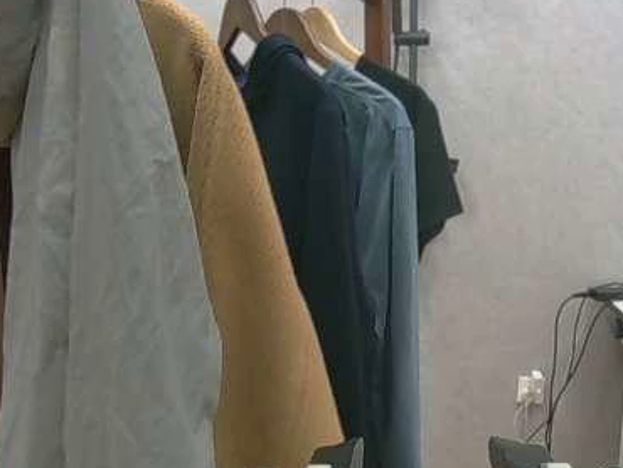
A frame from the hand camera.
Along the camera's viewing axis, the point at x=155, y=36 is 54.3cm out.
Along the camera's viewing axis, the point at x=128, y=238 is 41.4cm out.
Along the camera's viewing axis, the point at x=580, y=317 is 197.9cm out.
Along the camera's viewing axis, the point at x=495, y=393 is 206.7cm out.
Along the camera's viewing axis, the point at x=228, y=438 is 51.5cm out.
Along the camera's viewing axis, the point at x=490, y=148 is 200.3cm out.
